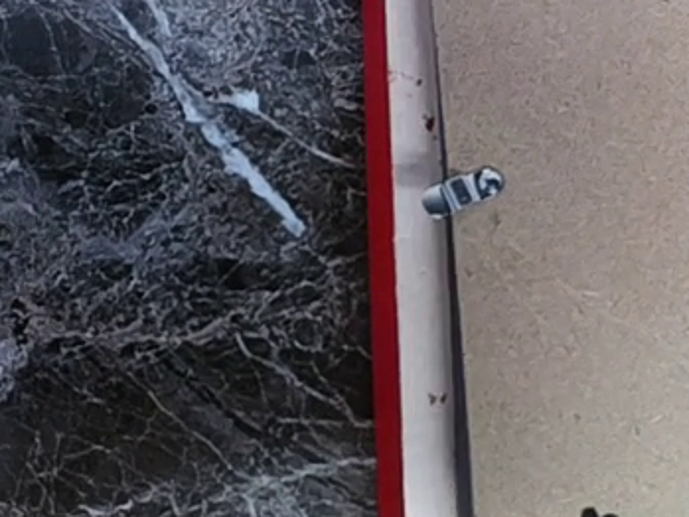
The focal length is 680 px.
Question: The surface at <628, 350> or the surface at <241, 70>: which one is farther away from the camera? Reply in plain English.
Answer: Seen from the camera, of the surface at <628, 350> and the surface at <241, 70> the further one is the surface at <241, 70>.

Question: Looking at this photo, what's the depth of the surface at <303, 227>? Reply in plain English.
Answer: In camera coordinates, the surface at <303, 227> has a depth of 190 mm.

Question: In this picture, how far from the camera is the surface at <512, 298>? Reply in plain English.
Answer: The distance between the camera and the surface at <512, 298> comes out to 156 mm.

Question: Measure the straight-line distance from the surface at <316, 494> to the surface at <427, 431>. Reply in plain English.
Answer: The vector from the surface at <316, 494> to the surface at <427, 431> has a length of 37 mm.

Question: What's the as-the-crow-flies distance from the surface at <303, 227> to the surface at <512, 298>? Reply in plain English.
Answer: A straight line from the surface at <303, 227> to the surface at <512, 298> would be 64 mm long.

